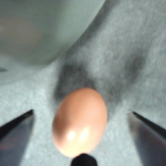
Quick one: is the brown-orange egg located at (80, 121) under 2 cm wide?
no
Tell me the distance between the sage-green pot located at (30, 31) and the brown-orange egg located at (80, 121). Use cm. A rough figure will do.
8 cm
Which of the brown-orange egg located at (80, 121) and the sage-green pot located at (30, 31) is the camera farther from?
the brown-orange egg
